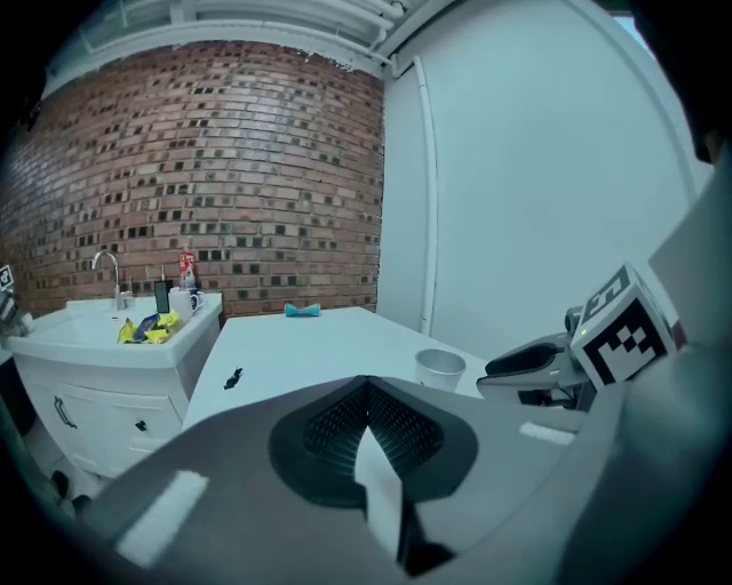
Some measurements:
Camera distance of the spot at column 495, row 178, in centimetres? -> around 44.9cm
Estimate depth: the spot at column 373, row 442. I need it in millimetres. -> around 173mm
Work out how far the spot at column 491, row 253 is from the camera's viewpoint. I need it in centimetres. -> around 50.5cm
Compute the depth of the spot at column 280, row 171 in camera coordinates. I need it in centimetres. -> around 67.5cm
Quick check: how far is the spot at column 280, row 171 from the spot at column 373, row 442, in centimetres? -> around 99.9cm
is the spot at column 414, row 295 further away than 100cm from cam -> no
